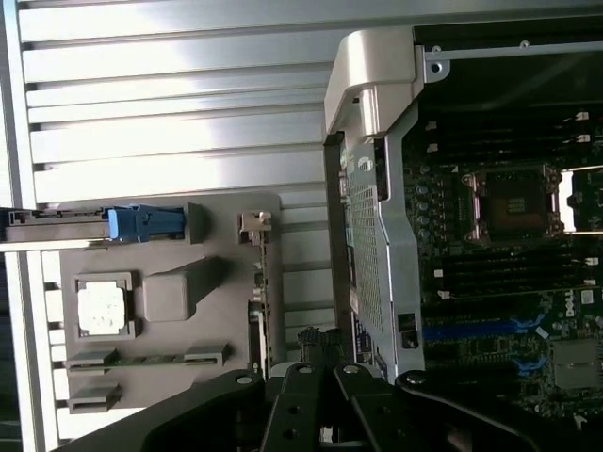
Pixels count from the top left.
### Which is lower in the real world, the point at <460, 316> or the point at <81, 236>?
The point at <460, 316>.

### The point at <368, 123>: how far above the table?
6.2 in.

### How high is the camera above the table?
14.5 in.

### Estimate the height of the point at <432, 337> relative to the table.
0.6 in.

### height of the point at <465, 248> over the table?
0.6 in.

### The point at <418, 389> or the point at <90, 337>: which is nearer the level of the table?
The point at <90, 337>.

